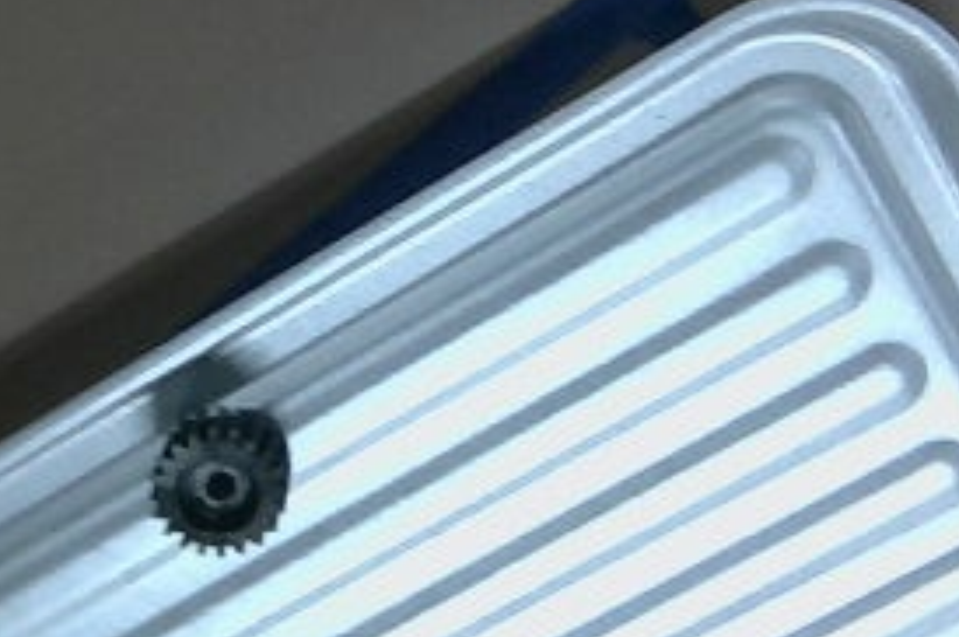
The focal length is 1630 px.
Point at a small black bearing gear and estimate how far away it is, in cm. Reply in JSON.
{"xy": [218, 477], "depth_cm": 25.2}
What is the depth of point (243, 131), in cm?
24.8
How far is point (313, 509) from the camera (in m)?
0.264
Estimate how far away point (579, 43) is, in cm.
24.5
